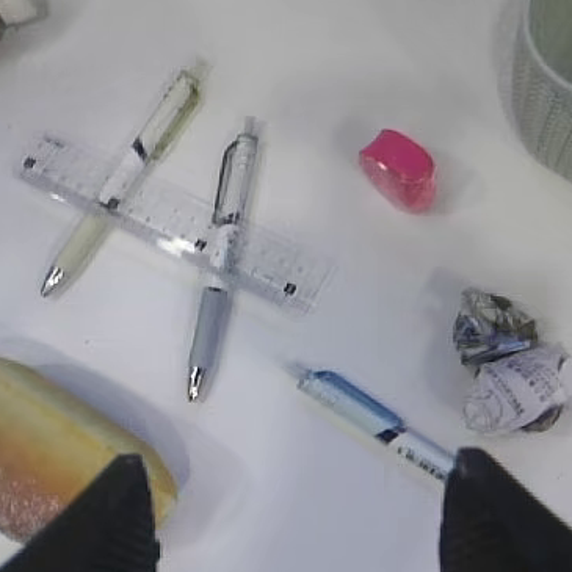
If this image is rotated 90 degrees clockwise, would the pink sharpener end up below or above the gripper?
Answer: Below.
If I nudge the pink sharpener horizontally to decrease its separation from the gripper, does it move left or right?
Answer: Left.
